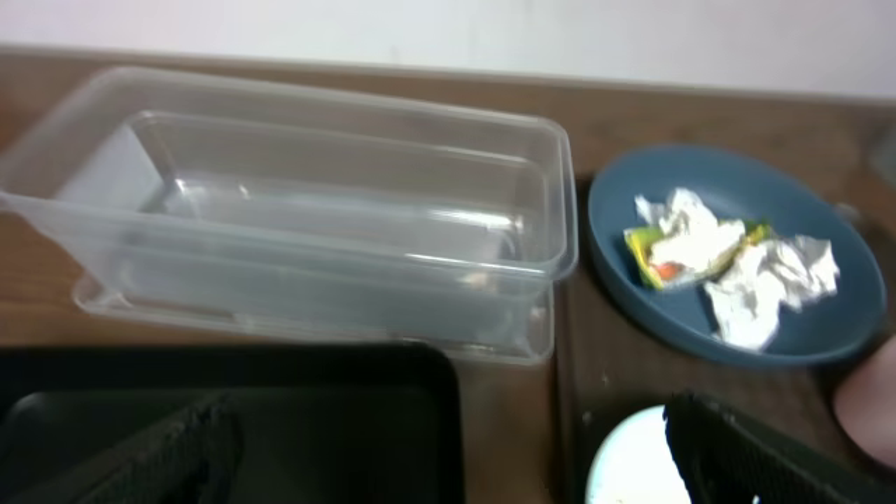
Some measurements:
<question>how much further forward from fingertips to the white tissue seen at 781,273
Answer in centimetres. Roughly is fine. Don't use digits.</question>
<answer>twenty-one centimetres</answer>
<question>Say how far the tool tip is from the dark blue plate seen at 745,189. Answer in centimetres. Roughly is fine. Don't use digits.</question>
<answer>thirty-nine centimetres</answer>
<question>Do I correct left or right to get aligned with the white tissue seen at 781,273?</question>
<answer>right</answer>
